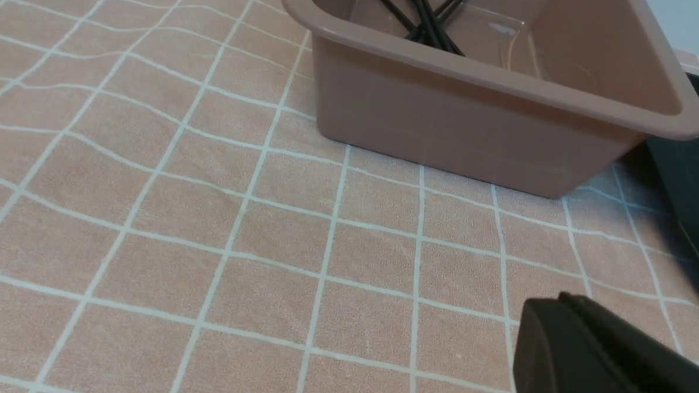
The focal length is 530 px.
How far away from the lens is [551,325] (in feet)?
0.33

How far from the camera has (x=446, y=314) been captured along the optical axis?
255mm

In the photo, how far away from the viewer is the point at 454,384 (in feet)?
0.76

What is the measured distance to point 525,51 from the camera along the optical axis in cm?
46.4

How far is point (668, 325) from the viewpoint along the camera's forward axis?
0.936 feet

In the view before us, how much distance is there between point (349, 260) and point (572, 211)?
0.16 meters

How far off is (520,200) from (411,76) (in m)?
0.12

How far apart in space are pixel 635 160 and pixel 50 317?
14.99 inches

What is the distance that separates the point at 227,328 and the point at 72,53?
0.675 ft

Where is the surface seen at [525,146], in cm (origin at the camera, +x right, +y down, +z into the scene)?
(9.7, -2.8, 29.4)

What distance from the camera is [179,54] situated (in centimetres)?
33.9

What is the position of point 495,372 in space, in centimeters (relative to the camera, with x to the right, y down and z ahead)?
(6.6, 8.0, 24.0)

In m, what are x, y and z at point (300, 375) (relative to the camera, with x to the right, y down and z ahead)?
(-0.020, 0.073, 0.217)

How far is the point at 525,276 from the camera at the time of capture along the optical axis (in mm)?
285

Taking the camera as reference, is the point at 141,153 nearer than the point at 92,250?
No

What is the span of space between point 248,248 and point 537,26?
358 millimetres

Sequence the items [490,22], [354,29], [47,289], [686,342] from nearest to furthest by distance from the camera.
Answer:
[47,289] → [354,29] → [686,342] → [490,22]

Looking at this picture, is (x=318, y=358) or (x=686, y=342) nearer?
(x=318, y=358)

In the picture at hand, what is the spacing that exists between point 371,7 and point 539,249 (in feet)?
0.84

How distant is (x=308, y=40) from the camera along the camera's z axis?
392mm

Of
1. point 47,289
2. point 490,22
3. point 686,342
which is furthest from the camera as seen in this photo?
point 490,22

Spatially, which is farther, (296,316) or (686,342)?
(686,342)

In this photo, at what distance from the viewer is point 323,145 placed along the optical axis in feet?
1.04
